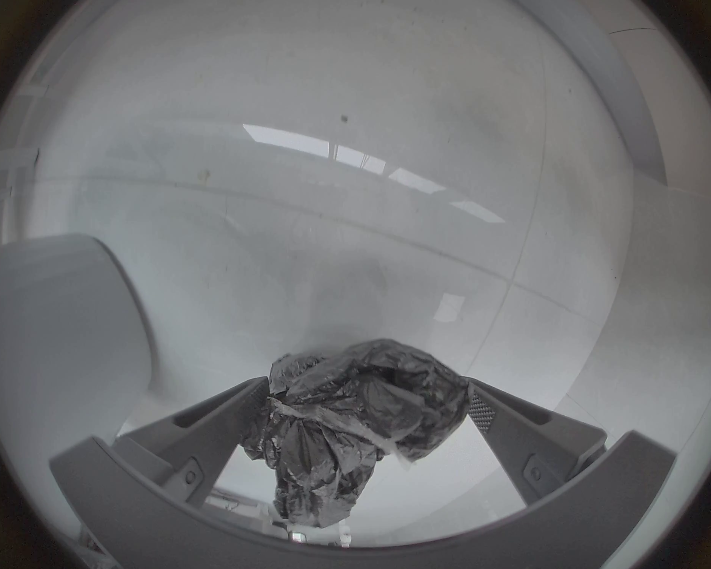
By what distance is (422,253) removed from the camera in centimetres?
16.2

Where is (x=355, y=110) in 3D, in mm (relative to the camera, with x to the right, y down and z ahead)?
(-1, -128, 115)

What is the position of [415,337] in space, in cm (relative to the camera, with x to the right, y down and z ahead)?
(5.9, 5.2, 18.5)

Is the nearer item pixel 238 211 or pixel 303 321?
pixel 238 211

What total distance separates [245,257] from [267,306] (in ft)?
0.143

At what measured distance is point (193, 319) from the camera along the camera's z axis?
5.76 inches

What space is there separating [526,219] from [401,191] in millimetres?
153

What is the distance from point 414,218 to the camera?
0.494ft

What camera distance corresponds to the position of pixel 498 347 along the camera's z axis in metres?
0.217

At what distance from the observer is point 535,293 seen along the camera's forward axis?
205mm

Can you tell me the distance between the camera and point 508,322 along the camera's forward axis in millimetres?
208

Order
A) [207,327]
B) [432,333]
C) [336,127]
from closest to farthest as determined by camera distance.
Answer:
[336,127] < [207,327] < [432,333]

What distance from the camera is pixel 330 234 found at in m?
0.146

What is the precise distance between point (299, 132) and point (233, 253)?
0.103 metres

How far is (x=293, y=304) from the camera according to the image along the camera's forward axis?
15.9 centimetres

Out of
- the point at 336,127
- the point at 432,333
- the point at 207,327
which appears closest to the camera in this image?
the point at 336,127

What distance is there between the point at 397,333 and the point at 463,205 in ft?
0.430

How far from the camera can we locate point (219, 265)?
0.454 feet

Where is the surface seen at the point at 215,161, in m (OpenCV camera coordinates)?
(-0.105, -0.092, 0.112)

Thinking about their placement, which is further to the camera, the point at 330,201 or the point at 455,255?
the point at 455,255

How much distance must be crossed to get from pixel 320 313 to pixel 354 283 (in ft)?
0.127

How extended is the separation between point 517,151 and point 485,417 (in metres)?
0.235
